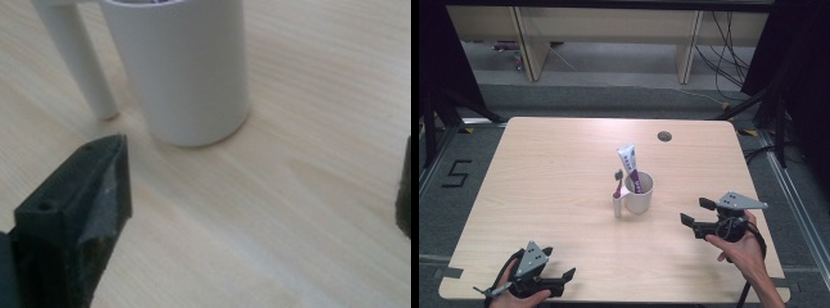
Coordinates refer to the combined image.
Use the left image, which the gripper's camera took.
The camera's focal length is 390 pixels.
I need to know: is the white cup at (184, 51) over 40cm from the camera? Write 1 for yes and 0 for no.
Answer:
0
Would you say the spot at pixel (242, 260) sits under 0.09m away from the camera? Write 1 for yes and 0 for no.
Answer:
0
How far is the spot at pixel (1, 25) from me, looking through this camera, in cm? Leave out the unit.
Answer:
40.9
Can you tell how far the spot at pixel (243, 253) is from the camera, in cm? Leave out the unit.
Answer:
19.4
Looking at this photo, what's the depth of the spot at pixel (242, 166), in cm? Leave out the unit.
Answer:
23.0
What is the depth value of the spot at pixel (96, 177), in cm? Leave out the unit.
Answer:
8.1
